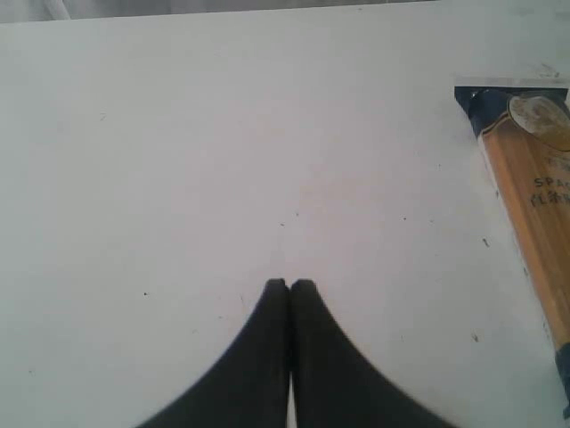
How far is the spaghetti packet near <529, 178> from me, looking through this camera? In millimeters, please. That's 310mm.
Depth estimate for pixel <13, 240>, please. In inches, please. It's roughly 13.9in from the lens.
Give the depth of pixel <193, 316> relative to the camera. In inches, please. Its depth is about 11.4in.
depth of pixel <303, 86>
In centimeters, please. Roughly 49.1cm.
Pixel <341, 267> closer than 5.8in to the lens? no
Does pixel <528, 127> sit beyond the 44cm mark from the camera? no
